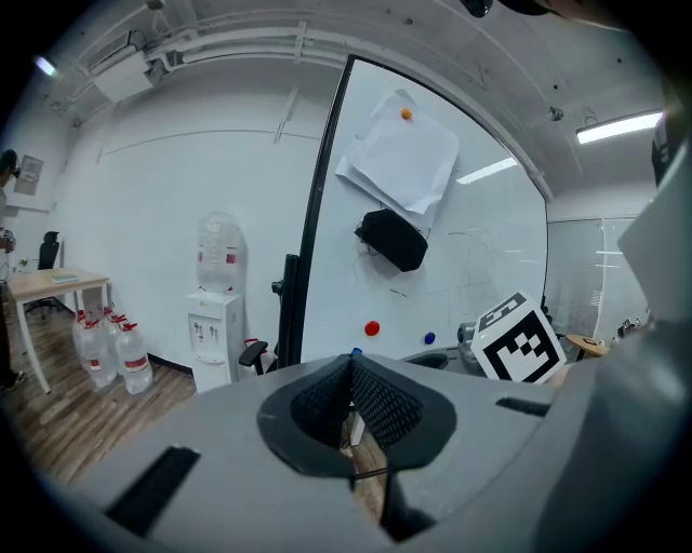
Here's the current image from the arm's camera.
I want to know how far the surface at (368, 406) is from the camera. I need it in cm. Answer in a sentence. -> From where the picture was taken, the surface at (368, 406) is about 8.1 centimeters away.
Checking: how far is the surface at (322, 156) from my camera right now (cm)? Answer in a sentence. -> The range from the camera to the surface at (322, 156) is 24.8 centimeters.
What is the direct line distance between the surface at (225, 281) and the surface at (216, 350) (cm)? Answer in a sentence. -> The actual distance between the surface at (225, 281) and the surface at (216, 350) is close to 44.6 centimeters.
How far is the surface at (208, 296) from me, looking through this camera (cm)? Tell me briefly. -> The surface at (208, 296) is at a depth of 81.0 centimeters.
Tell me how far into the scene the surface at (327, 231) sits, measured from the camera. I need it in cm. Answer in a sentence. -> The distance between the lens and the surface at (327, 231) is 26.4 centimeters.
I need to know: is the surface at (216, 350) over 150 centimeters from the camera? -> No.
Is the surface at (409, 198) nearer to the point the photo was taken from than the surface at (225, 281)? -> Yes.
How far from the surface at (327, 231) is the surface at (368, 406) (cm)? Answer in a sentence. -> The estimated distance from the surface at (327, 231) to the surface at (368, 406) is 24.1 centimeters.
